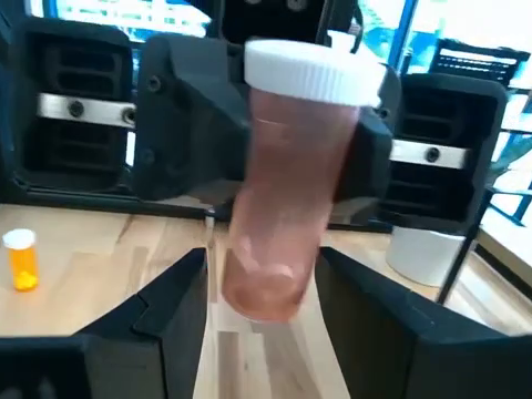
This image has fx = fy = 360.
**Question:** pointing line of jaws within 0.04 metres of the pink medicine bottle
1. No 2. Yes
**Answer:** 1

